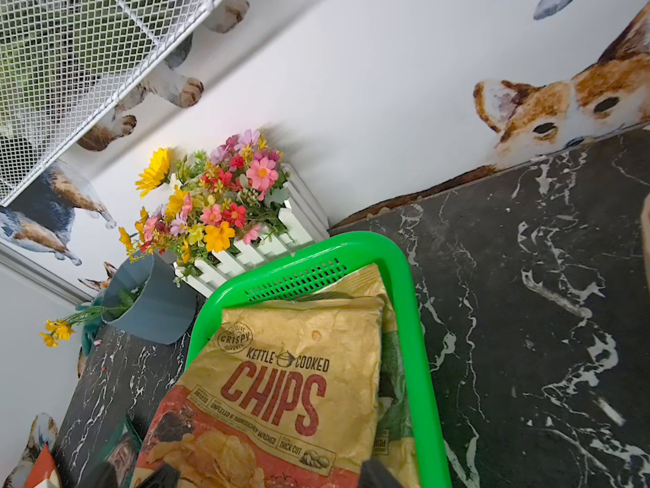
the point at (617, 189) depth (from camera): 16in
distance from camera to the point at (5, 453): 23in
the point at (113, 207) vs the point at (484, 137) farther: The point at (113, 207)
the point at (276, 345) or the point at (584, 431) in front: The point at (584, 431)
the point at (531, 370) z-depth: 14in
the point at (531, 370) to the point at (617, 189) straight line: 7in
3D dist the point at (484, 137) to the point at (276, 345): 13in
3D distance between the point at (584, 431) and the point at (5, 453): 36in
